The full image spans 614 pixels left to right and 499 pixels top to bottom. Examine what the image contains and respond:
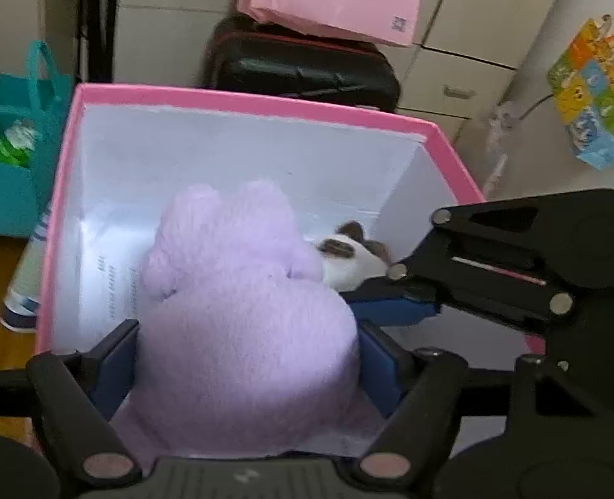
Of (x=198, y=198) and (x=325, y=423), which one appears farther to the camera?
(x=198, y=198)

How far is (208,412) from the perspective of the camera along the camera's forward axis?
121 millimetres

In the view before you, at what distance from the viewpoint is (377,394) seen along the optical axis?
4.88 inches

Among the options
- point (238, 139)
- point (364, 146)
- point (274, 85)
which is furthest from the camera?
point (274, 85)

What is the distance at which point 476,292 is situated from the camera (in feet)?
0.49

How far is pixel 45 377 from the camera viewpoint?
0.09 m

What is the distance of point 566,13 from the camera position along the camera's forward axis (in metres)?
0.99

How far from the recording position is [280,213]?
16.9cm

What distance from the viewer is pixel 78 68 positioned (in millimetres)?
1048

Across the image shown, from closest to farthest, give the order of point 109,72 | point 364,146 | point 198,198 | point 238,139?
1. point 198,198
2. point 238,139
3. point 364,146
4. point 109,72

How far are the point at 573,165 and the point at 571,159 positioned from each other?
0.062 feet

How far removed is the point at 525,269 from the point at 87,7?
107.0cm

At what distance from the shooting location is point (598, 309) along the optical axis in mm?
123

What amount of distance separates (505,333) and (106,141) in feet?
0.75

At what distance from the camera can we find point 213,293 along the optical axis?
5.39 inches

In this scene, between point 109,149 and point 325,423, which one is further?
point 109,149

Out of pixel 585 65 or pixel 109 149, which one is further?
pixel 585 65

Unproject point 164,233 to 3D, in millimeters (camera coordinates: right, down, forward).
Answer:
(-50, -5, 162)

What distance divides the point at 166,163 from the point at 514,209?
0.590 ft

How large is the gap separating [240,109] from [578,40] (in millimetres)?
989

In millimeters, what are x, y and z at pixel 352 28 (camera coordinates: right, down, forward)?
(91, -395, 787)

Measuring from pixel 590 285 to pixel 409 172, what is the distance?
0.18 meters

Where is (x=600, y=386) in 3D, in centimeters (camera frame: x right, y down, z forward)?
(8.2, 3.8, 10.8)
